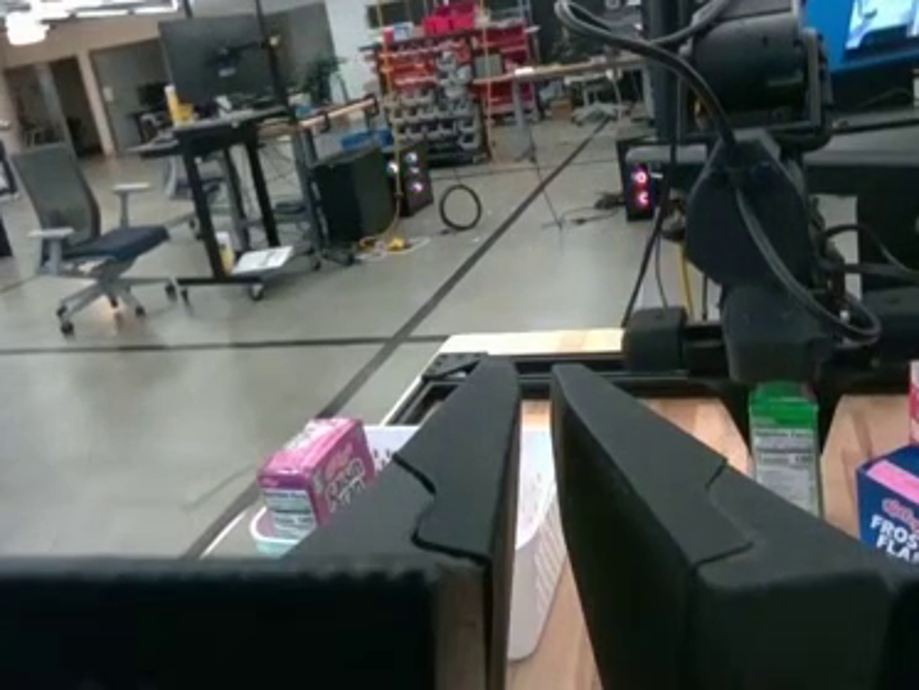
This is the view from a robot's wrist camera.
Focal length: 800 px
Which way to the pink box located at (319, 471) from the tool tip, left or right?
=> left
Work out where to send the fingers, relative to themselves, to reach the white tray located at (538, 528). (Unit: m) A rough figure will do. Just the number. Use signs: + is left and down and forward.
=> [-0.04, 0.28, 0.31]
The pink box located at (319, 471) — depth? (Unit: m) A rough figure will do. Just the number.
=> 0.48
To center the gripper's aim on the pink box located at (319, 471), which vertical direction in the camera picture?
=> down
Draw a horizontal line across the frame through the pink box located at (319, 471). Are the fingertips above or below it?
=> above
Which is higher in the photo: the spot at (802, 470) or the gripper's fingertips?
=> the gripper's fingertips
